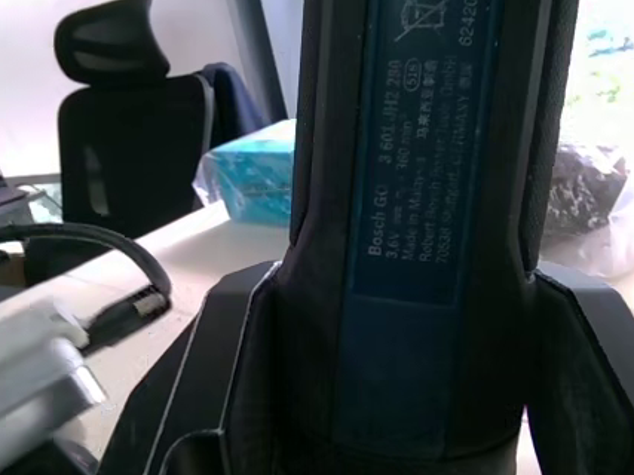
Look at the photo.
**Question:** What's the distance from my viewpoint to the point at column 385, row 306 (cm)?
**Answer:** 7.1 cm

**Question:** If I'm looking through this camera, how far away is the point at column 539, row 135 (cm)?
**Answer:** 6.7 cm

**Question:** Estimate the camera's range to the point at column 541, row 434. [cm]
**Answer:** 7.7 cm

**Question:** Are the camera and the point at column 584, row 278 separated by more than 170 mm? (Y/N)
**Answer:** N

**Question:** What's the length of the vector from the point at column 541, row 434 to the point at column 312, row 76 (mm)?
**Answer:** 56 mm

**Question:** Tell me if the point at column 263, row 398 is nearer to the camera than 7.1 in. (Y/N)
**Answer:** Y

